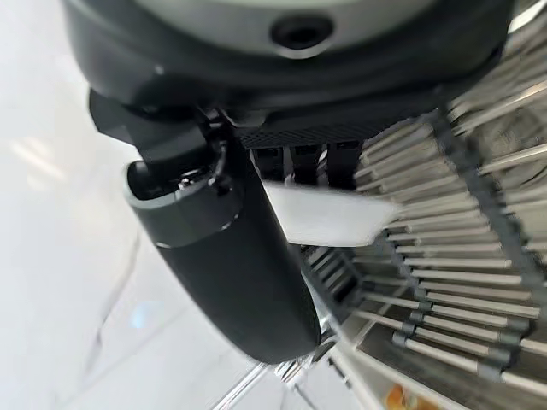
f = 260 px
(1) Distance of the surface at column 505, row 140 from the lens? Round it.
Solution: 15 centimetres or so.
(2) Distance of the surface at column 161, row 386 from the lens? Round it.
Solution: 38 centimetres or so.
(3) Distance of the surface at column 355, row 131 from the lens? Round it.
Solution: 7 centimetres or so.
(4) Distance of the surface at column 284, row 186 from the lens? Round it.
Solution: 13 centimetres or so.
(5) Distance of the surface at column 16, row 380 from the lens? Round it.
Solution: 32 centimetres or so.
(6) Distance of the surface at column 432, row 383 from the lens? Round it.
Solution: 23 centimetres or so.
